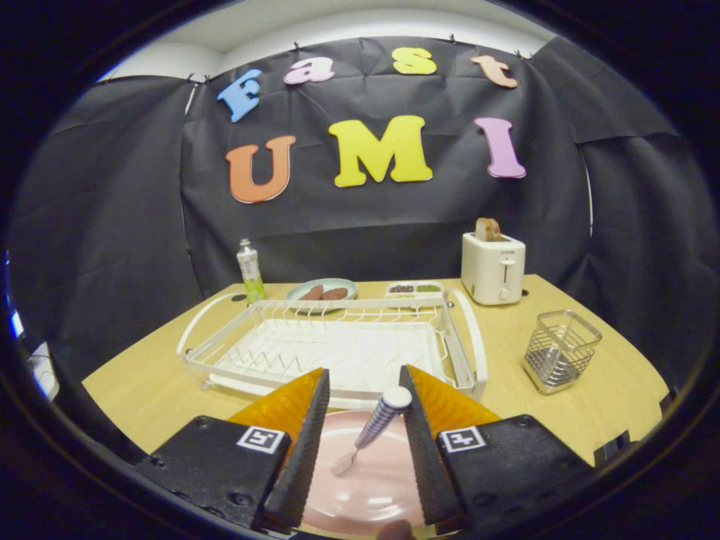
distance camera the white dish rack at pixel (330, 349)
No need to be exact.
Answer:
About 39 centimetres.
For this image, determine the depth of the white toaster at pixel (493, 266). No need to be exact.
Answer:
About 49 centimetres.
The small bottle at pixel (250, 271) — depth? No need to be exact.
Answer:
About 61 centimetres.
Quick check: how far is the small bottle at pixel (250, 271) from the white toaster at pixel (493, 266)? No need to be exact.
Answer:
About 62 centimetres.
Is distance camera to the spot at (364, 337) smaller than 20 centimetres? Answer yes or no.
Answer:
No.
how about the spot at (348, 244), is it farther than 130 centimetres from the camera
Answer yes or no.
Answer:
No.
